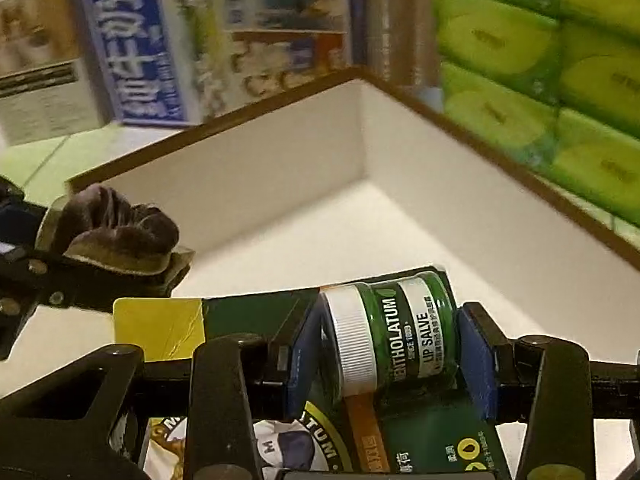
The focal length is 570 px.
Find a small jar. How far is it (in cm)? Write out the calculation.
Pixel: (388, 330)
Opposite edges: (382, 281), (401, 382)
Size in pixels = √((401 − 382)² + (382 − 281)²) = 103 px
True size ≈ 2.6 cm
Distance from the camera = focal length × true size ÷ size in pixels = 570 × 2.6 ÷ 103 = 14.4 cm
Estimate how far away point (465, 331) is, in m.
0.127
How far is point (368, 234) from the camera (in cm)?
47.1
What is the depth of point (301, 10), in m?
0.490
